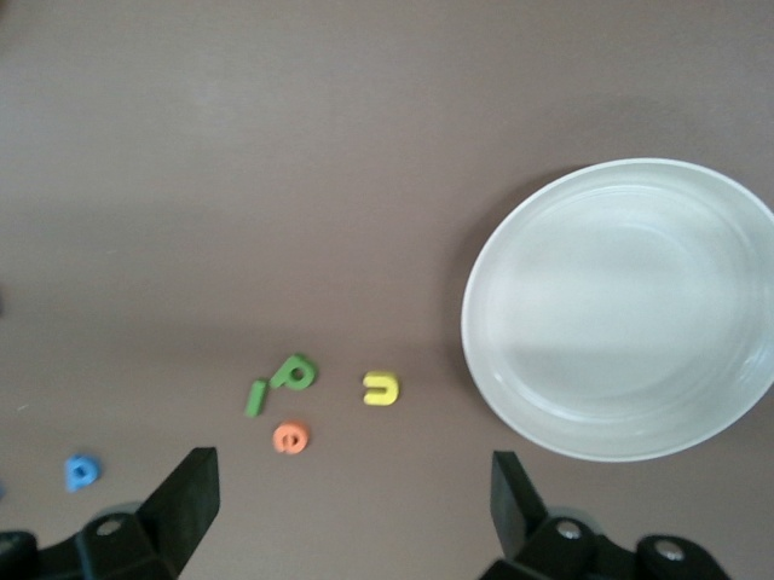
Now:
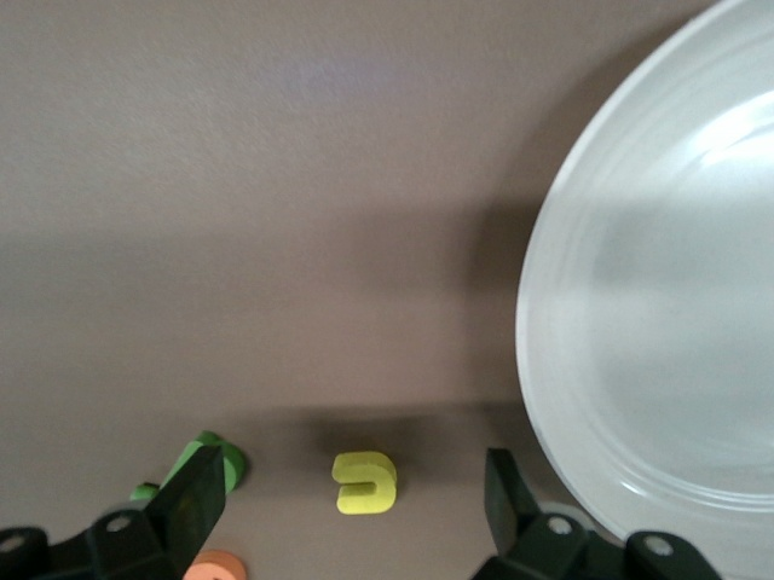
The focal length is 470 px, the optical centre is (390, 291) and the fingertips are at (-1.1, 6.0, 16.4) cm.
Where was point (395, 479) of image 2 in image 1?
[397, 386]
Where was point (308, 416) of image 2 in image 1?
[353, 347]
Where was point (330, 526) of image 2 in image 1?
[358, 411]
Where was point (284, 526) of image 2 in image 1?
[332, 408]
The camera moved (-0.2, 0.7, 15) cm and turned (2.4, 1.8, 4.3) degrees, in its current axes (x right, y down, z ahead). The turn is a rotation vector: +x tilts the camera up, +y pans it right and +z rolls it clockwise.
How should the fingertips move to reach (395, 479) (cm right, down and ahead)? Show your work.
Match in image 1: (397, 386)
Lens distortion: small
With the camera's turn undone = (397, 386) rotated by (-2.4, -1.8, -4.3) degrees = (390, 406)
Disparity in y = 406 - 479 = -73 px
Pixels from centre = 406 - 291 = 115 px
Depth = (focal length × move down - pixels from centre × move ahead) / disparity = (470 × 0.7 - 115 × 15) / (-73) = (329 - 1725) / (-73) = -1396 / (-73) = 19.1 cm
Right of the camera = (x - centre x) × depth / focal length = (395 - 390) × 19.1 / 470 = 0.2 cm
Down from the camera = (y - centre y) × depth / focal length = (479 - 291) × 19.1 / 470 = 7.6 cm
From the fingertips = (right, down, depth) - fingertips = (0.2, 7.6, 19.1) - (-1.1, 6.0, 16.4) = (1.3, 1.6, 2.7) cm
Between the fingers? no
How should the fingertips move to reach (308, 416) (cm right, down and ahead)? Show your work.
Match in image 1: (353, 347)
Lens distortion: small
With the camera's turn undone = (353, 347) rotated by (-2.4, -1.8, -4.3) degrees = (343, 370)
Disparity in y = 370 - 416 = -46 px
Pixels from centre = 370 - 291 = 79 px
Depth = (focal length × move down - pixels from centre × move ahead) / disparity = (470 × 0.7 - 79 × 15) / (-46) = (329 - 1185) / (-46) = -856 / (-46) = 18.6 cm
Right of the camera = (x - centre x) × depth / focal length = (308 - 390) × 18.6 / 470 = -3.2 cm
Down from the camera = (y - centre y) × depth / focal length = (416 - 291) × 18.6 / 470 = 4.9 cm
From the fingertips = (right, down, depth) - fingertips = (-3.2, 4.9, 18.6) - (-1.1, 6.0, 16.4) = (-2.1, -1.1, 2.2) cm
Between the fingers? no
